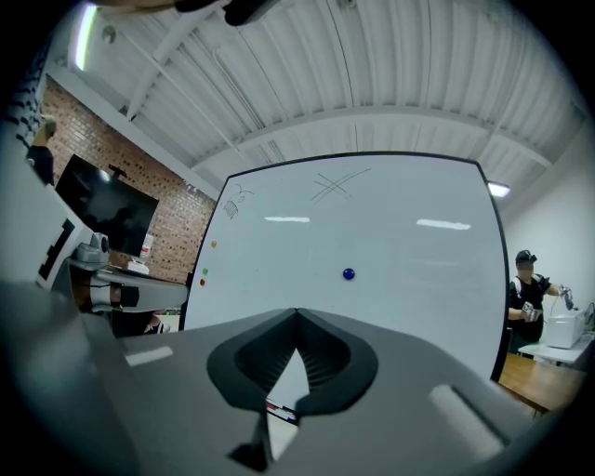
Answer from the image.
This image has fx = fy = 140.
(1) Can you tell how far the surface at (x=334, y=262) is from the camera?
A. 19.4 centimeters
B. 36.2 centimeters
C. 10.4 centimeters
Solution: B
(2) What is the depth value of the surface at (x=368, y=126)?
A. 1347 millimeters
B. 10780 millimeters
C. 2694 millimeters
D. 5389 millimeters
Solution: A
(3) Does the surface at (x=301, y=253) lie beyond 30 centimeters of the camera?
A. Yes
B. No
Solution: A
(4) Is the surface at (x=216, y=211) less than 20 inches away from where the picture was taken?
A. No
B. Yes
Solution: A
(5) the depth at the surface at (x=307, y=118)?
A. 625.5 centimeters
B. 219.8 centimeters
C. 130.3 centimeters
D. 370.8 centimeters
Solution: C
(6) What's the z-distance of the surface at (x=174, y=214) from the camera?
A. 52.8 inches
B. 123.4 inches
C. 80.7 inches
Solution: C
